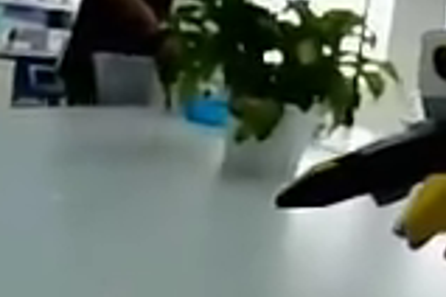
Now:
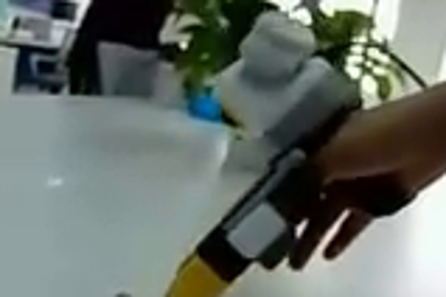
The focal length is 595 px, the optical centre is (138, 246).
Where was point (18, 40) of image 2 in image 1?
[15, 52]
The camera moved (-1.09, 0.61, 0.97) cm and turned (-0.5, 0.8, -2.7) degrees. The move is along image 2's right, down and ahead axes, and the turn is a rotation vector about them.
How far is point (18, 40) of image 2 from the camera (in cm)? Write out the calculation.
In image 1: (15, 52)
Lens distortion: too large to triangulate
Depth ≈ 448.1 cm
